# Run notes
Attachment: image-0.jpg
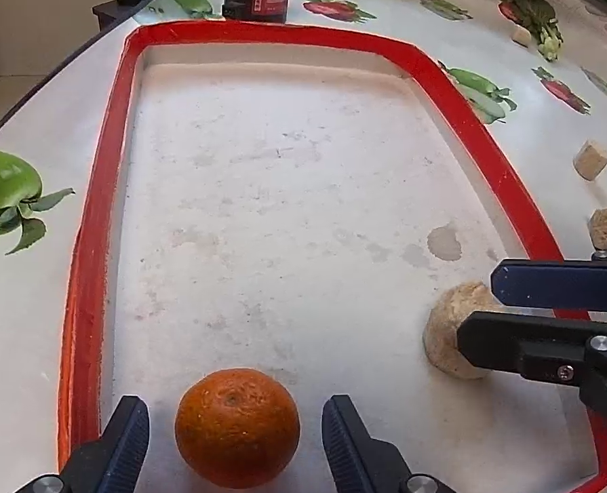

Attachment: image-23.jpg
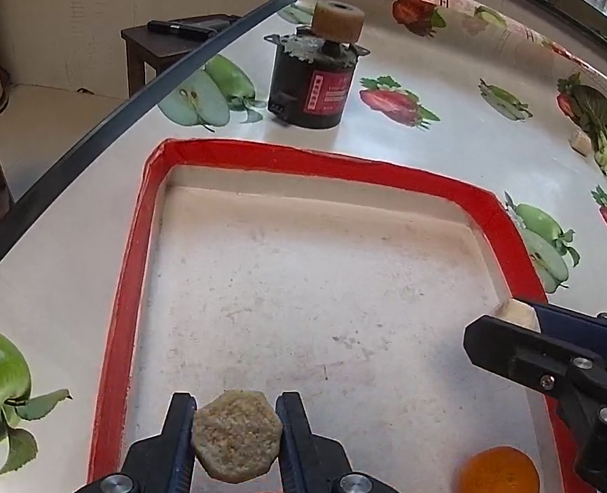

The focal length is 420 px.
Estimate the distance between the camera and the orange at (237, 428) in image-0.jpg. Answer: 10.1 cm
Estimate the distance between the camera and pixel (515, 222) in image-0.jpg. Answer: 20.4 cm
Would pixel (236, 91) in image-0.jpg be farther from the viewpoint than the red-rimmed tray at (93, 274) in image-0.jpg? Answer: yes
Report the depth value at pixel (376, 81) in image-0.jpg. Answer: 29.1 cm
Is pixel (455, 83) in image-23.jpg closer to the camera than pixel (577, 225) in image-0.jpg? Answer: no
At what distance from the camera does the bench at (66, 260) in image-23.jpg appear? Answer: 16.4 cm
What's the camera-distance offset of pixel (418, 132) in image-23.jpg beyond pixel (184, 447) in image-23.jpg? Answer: 24.5 cm
